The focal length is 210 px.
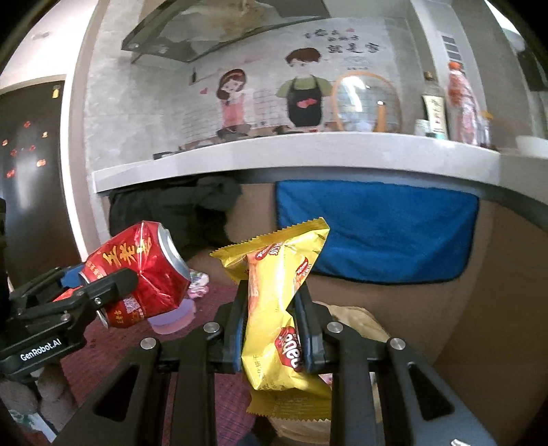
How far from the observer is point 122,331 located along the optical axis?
13.23 inches

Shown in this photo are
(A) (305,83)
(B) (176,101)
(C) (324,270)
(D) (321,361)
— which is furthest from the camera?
(B) (176,101)

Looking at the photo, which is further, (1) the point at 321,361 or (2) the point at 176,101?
(2) the point at 176,101

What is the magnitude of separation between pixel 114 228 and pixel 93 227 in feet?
0.95

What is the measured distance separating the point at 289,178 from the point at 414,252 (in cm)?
24.7

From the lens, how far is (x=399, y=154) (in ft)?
0.79

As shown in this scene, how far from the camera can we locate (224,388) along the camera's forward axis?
0.893ft

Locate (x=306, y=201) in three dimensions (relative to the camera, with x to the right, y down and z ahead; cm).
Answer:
(5.5, -5.1, 34.4)

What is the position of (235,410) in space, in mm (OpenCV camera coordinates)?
(-62, 296, 255)

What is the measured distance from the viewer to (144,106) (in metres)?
0.87

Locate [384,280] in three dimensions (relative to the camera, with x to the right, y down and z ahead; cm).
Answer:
(19.2, 8.3, 32.1)

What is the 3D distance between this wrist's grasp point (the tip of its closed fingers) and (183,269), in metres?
0.09

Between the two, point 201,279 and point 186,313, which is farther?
point 201,279

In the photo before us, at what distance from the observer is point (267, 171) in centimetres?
36.6

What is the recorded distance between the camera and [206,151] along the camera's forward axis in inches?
14.92

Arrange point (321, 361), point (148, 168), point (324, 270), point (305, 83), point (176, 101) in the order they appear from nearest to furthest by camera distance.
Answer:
point (321, 361), point (324, 270), point (148, 168), point (305, 83), point (176, 101)

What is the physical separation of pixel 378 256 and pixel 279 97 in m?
0.84

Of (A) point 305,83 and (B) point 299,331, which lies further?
(A) point 305,83

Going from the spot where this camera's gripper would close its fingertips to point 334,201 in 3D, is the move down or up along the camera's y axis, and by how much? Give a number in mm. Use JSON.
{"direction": "up", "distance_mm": 86}

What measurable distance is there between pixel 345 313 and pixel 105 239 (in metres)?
1.08

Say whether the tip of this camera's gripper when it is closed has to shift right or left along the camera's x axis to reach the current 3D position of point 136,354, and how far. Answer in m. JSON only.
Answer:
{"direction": "left", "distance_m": 0.050}

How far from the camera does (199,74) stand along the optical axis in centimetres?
92.7

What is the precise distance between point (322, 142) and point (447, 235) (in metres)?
0.25

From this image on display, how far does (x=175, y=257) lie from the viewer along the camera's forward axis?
0.17m

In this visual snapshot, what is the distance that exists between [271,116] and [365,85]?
0.46 meters

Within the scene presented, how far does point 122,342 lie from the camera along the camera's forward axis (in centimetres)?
30.6

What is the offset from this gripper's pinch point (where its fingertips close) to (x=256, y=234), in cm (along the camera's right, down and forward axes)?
(-3.5, -3.2, 29.5)
